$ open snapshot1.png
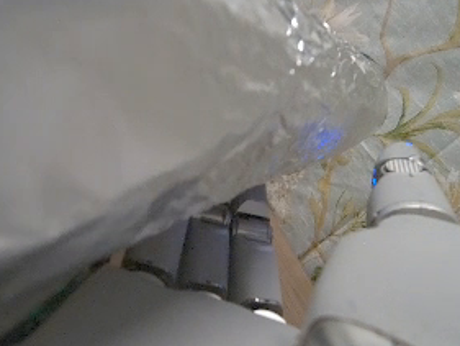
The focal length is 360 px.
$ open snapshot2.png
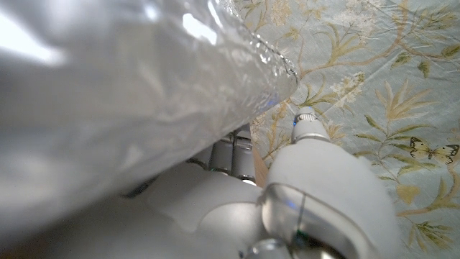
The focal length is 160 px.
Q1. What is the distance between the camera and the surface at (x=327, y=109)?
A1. 47.9 centimeters

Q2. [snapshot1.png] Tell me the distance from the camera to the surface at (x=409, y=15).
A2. 52.0 centimeters

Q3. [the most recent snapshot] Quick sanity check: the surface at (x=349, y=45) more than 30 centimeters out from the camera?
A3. yes

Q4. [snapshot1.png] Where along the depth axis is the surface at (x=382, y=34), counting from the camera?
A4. 53.6 centimeters

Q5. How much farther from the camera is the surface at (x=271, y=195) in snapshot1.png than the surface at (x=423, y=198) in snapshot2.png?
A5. 23.1 centimeters

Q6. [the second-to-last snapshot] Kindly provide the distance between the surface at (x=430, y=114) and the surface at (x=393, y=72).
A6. 7.5 centimeters

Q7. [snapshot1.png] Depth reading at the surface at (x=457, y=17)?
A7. 49.2 centimeters

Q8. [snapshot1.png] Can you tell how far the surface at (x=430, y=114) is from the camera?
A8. 49.3 centimeters

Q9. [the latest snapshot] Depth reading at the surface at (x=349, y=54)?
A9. 46.1 centimeters

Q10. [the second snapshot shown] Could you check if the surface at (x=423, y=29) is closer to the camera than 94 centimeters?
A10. yes

